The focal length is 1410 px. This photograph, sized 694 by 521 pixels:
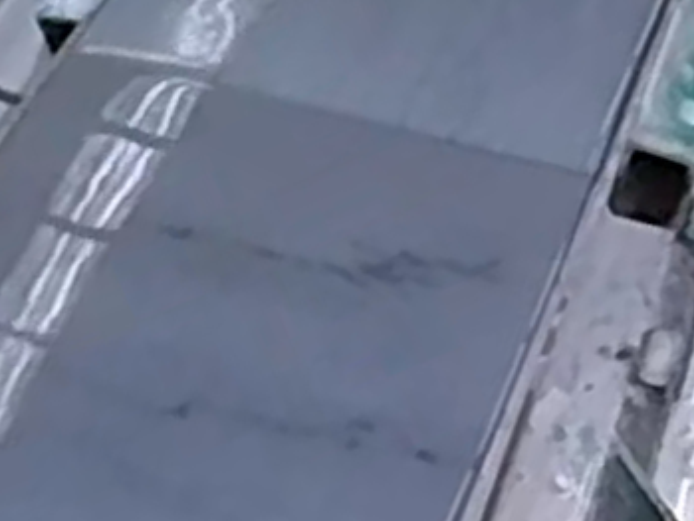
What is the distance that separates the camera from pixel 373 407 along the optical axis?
0.630m

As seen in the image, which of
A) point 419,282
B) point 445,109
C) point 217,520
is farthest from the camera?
point 445,109

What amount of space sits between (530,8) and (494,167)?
117 millimetres

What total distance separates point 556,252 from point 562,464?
159mm

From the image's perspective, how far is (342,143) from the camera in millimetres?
723

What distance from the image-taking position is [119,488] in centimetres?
61.8

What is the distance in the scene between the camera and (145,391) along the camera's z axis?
642mm

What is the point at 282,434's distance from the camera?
0.625 m

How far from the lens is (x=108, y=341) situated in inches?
25.84

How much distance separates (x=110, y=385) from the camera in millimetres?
644

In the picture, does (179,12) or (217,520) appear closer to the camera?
(217,520)

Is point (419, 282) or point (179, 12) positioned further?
point (179, 12)

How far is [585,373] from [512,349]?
184 mm

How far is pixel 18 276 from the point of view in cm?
68.1

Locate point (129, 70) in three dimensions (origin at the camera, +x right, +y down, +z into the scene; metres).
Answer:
(-0.112, -0.098, 0.739)

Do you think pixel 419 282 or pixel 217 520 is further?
pixel 419 282

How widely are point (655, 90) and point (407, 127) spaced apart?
0.131 m

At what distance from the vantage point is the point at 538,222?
684 mm

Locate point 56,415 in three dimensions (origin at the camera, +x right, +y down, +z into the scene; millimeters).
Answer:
(-132, 70, 638)

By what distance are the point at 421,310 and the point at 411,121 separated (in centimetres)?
11.9

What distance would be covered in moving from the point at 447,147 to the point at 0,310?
0.235m

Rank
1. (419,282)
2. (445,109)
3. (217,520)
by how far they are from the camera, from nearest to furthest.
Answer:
(217,520)
(419,282)
(445,109)

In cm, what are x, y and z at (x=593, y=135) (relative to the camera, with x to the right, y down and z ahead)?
(12.6, -6.3, 71.9)
